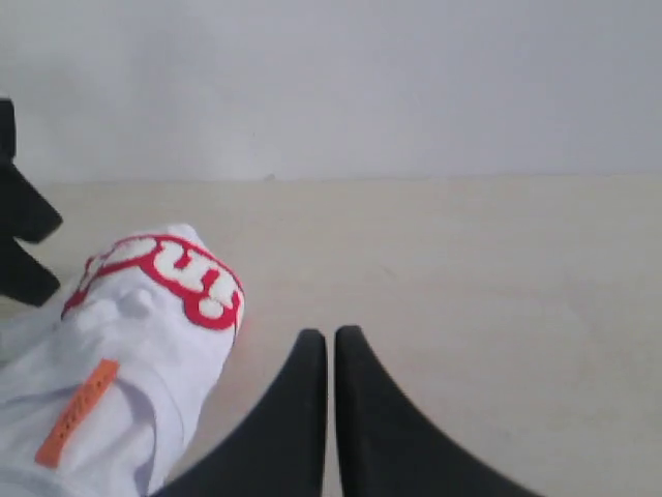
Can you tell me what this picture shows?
A crumpled white cloth item with a red printed design lies on a pale tabletop, with dark gripper fingers at the bottom and other dark parts at the left edge.

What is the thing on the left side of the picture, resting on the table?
It is a piece of white fabric with red and white lettering, which looks like a crumpled shirt.

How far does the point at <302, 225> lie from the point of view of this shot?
0.615m

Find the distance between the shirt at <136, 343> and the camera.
0.333m

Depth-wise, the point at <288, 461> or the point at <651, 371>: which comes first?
the point at <288, 461>

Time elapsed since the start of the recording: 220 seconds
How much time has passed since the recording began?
220 seconds

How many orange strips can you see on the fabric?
There is one orange strip.

